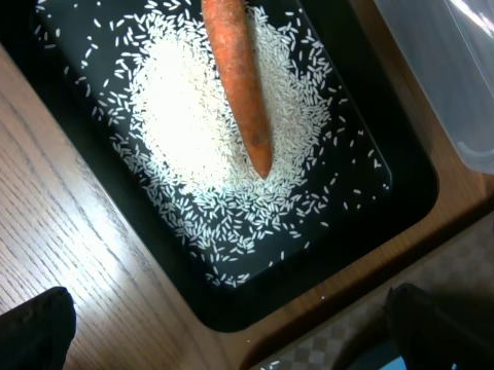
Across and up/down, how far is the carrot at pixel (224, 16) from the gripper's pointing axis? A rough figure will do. left 2 mm, up 75 mm
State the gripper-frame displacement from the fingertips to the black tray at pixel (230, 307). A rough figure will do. right 1 mm, down 122 mm, forward 115 mm
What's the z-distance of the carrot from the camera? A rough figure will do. 204 mm
